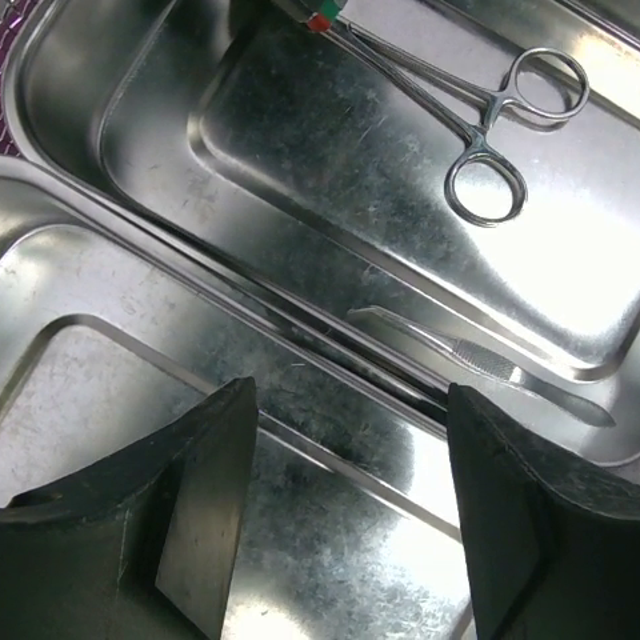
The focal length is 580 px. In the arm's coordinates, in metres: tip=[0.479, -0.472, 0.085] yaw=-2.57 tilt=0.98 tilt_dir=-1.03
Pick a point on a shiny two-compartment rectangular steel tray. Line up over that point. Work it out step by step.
Shiny two-compartment rectangular steel tray: pixel (231, 240)
Spot straight below the gripper: (342, 390)
Offset right in the picture ≈ -0.039 m
Offset up in the picture ≈ 0.051 m
Picture right, in the arm's axes = (cos(yaw), sin(yaw)) = (cos(-2.57), sin(-2.57)) = (-0.841, -0.541)
Picture up, in the arm's axes = (-sin(yaw), cos(yaw)) = (0.541, -0.841)
Move = offset right · picture right + offset up · picture up = -0.039 · (-0.841, -0.541) + 0.051 · (0.541, -0.841) = (0.060, -0.022) m
Target = tip + move = (0.479, -0.472) + (0.060, -0.022) = (0.539, -0.494) m
Length of the move = √(0.060² + (-0.022)²) = 0.064 m
Lined up before the move (within 0.02 m)? 0.064 ≥ 0.02, so no
